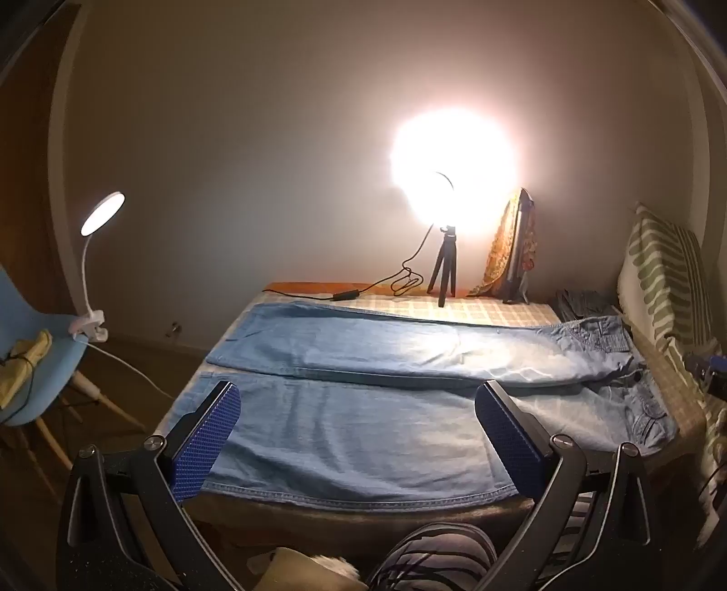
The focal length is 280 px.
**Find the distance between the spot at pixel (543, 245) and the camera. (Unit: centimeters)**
65.6 cm from the camera.

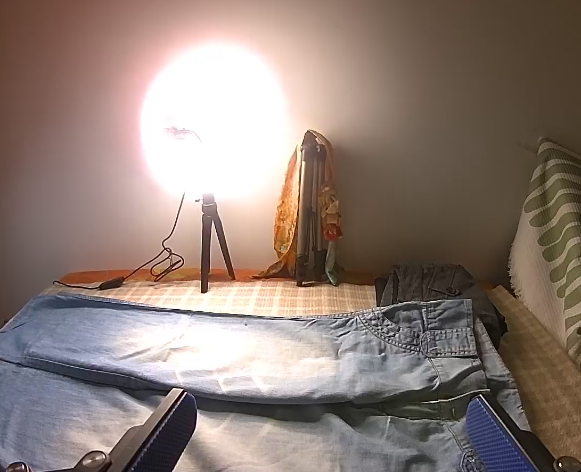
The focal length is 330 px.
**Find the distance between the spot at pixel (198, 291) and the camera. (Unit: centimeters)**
67.3 cm from the camera.

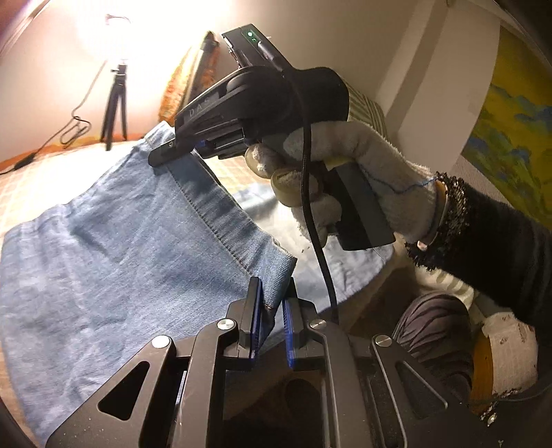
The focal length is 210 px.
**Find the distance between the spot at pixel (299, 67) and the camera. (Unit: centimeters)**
50.6 cm from the camera.

